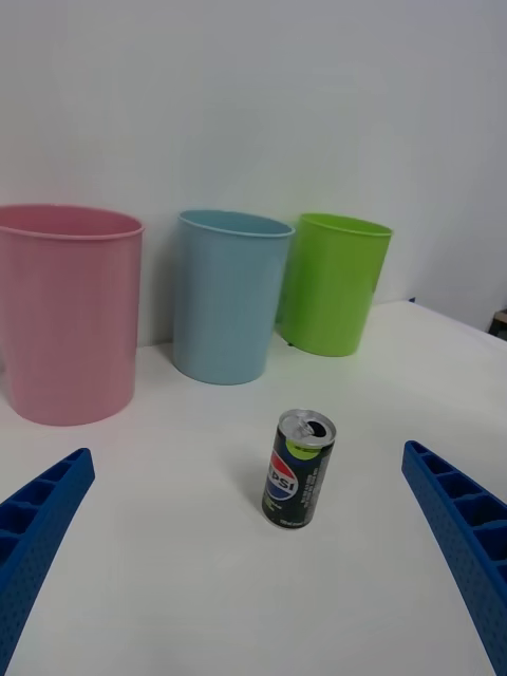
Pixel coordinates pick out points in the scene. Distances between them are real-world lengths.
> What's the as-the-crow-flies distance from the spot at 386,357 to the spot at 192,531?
Around 0.518 m
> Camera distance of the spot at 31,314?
Around 0.417 m
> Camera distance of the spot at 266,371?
Around 0.665 m
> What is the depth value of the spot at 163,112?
Around 0.545 m
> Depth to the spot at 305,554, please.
Around 0.369 m
